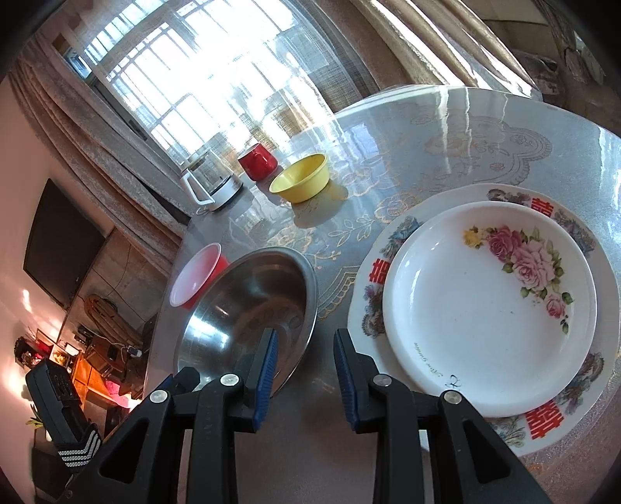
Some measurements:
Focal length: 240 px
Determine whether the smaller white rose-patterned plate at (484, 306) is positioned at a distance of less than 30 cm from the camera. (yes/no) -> Yes
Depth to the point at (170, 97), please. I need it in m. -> Depth: 0.940 m.
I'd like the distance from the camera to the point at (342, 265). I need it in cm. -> I'd estimate 24.8 cm.
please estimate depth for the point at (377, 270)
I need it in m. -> It's roughly 0.170 m from the lens.
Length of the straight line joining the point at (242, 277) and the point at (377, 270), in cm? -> Estimated: 14.8 cm.
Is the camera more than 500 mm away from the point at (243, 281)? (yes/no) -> No
